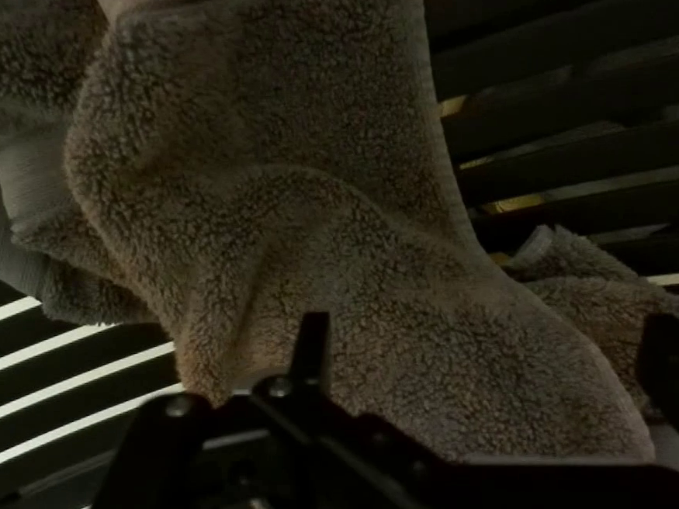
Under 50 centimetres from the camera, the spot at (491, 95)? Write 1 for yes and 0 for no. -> 1
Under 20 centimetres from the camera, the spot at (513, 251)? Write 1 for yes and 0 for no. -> 0
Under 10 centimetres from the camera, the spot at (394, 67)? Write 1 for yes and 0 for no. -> 0
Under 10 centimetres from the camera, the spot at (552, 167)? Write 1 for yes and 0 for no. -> 0
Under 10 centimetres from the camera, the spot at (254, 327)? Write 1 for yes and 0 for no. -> 0
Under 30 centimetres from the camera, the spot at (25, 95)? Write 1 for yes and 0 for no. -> 1
